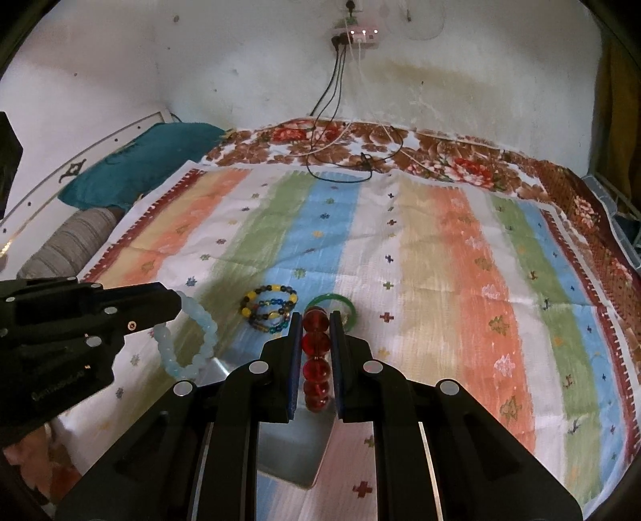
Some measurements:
Of the grey shiny tray near [289, 445] and the red beads near [317, 345], which sits deeper in the scene?
=> the grey shiny tray
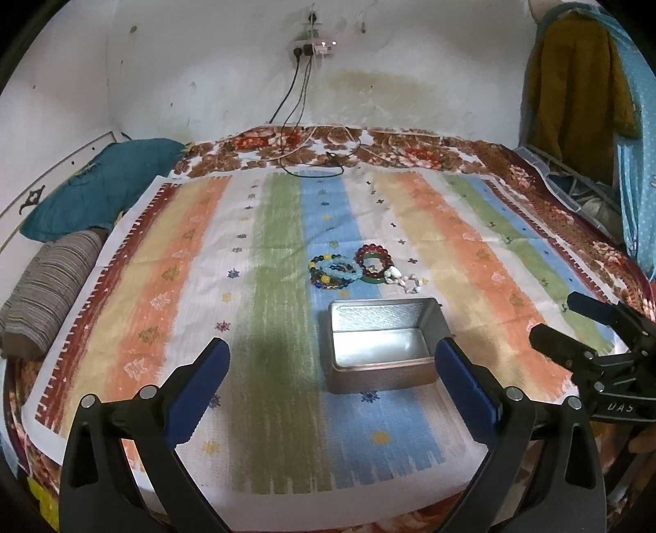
Of point [244, 398] and point [144, 230], which sits deeper in the scene?
=> point [144, 230]
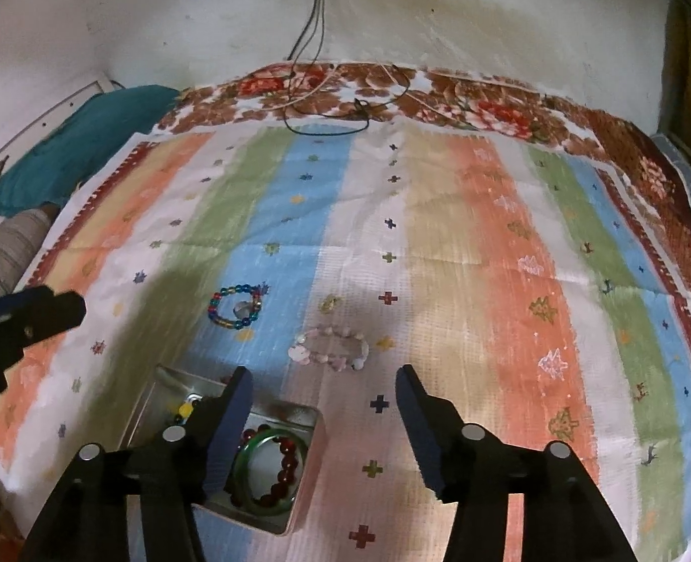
Of point [266, 225] and point [312, 493], which sits deeper in the scene?
=> point [266, 225]
